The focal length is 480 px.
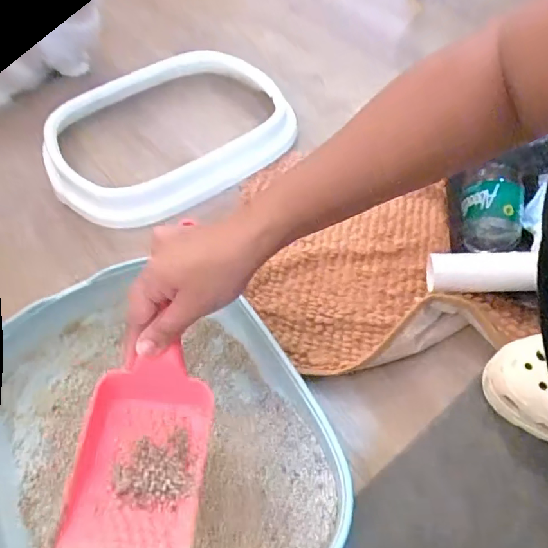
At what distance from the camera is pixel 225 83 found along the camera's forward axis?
2.965ft

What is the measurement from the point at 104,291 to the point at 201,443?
0.28 metres

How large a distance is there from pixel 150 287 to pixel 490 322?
1.286 ft

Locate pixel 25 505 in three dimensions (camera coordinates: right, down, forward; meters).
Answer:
(-0.246, 0.229, 0.473)

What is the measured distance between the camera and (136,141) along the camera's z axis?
80.1 centimetres

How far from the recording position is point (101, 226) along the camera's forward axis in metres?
0.68

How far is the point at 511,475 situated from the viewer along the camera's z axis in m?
0.46

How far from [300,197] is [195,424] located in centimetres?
18.5

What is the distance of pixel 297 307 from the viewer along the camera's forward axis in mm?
586

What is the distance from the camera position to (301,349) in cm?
55.7

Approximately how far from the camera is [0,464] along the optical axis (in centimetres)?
49.3

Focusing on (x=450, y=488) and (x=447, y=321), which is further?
(x=447, y=321)

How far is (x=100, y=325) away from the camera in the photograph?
57.5cm

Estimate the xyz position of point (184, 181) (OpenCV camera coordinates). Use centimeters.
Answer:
(-12.8, -13.3, 68.3)

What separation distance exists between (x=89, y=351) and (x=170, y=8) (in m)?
0.80

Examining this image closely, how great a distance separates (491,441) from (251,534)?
0.26 m

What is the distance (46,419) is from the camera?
0.53 meters

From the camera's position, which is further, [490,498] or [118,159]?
[118,159]

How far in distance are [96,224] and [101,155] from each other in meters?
0.13

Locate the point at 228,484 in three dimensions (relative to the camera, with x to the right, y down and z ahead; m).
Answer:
(-0.042, 0.193, 0.439)

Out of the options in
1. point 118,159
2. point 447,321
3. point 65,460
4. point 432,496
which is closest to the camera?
point 432,496

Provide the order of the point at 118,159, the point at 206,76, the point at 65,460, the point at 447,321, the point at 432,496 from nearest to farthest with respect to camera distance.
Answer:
the point at 432,496 → the point at 65,460 → the point at 447,321 → the point at 118,159 → the point at 206,76

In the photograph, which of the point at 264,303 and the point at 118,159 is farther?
the point at 118,159
